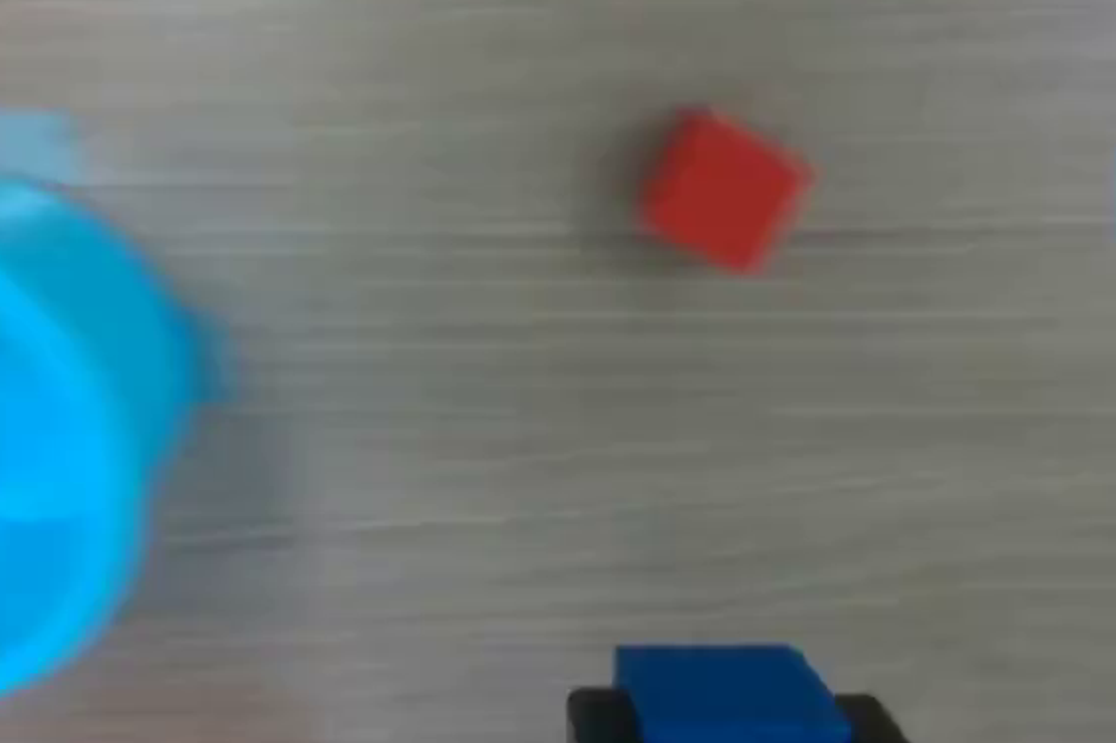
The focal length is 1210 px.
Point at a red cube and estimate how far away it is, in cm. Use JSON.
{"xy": [720, 198], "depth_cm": 24.5}
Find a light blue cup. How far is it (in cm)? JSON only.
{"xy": [26, 383], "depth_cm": 28.8}
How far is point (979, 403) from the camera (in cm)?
28.2
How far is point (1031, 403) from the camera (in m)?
0.28
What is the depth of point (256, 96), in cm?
26.9
